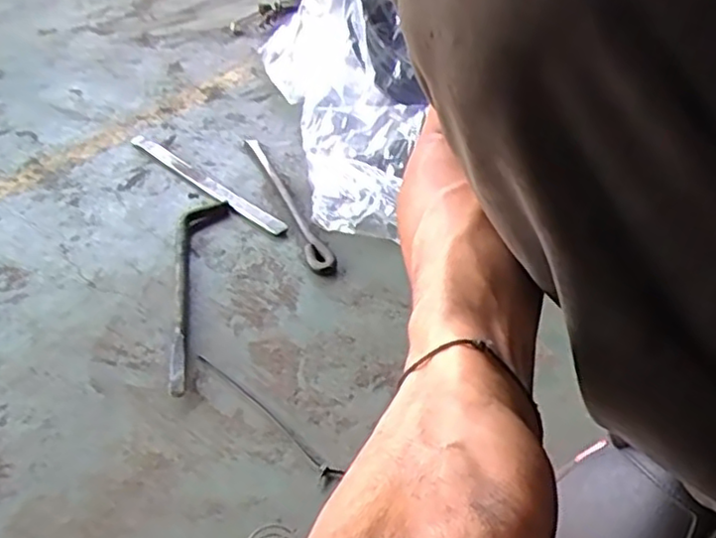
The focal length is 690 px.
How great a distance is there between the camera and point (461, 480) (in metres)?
0.162

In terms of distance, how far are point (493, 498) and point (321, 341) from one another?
1.508 feet

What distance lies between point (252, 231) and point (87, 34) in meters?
0.725

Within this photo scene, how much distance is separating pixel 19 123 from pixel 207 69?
30.2 centimetres

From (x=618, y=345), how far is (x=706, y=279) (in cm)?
4.4

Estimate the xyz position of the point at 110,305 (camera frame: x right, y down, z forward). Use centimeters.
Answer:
(-23.0, 3.4, 63.8)

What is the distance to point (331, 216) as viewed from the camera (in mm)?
739

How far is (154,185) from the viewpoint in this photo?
824 millimetres

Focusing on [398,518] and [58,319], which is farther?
[58,319]

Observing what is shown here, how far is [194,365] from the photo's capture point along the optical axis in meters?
0.582

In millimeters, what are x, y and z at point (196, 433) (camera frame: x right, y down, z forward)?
(-125, 127, 532)

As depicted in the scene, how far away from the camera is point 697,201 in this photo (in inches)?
8.85

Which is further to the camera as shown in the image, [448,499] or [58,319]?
[58,319]

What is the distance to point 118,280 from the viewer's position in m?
0.674

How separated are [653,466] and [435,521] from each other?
0.314m

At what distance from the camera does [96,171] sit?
84.1 cm

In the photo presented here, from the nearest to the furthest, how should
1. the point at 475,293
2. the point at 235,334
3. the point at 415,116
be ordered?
the point at 475,293 < the point at 235,334 < the point at 415,116

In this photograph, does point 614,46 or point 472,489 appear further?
point 614,46

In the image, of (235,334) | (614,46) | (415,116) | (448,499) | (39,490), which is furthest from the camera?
(415,116)

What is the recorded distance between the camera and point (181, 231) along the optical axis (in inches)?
28.85

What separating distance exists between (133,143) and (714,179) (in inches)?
31.24

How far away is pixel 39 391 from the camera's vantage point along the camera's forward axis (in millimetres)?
561

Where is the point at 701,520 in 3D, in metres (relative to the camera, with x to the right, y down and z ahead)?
(0.199, 0.146, 0.398)
